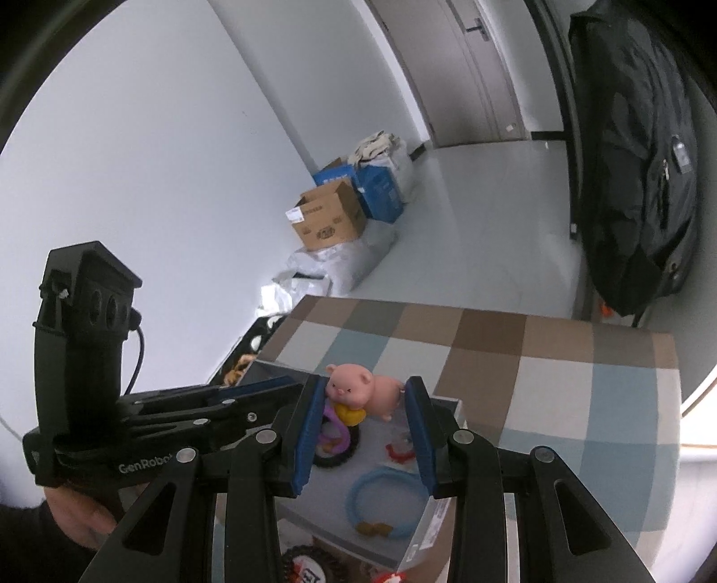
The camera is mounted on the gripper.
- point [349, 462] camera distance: 19.0 cm
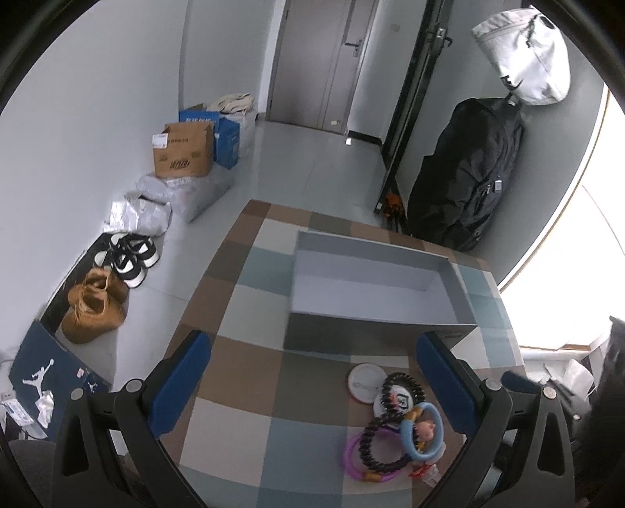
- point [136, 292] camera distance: 64.4 cm
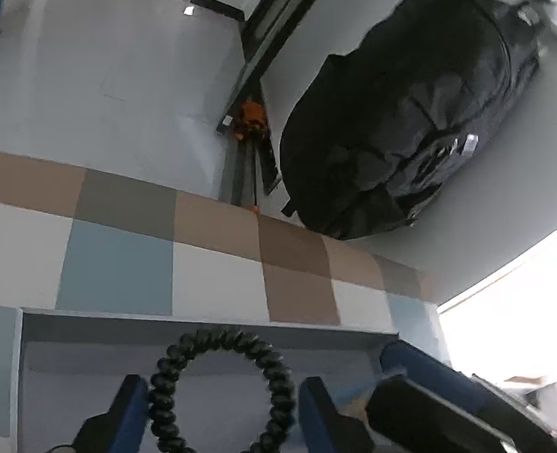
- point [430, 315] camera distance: 33.0 cm
